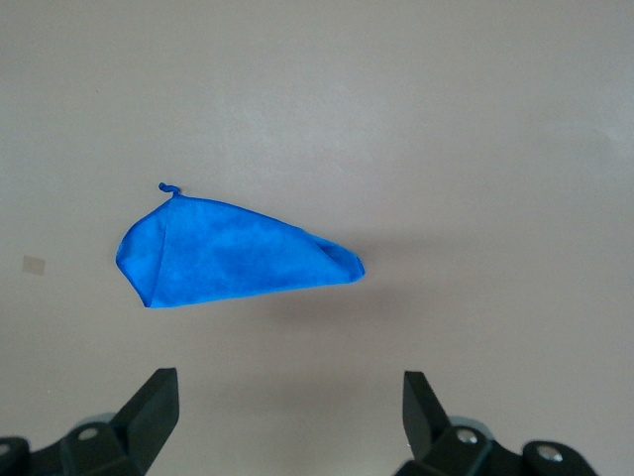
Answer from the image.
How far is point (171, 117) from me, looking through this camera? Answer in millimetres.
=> 521
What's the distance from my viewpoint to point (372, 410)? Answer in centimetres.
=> 58.1
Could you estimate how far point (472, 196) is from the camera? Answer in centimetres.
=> 54.2
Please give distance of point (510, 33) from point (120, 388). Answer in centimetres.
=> 75.3
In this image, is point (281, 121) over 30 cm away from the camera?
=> Yes.
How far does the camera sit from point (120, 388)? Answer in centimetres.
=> 57.3
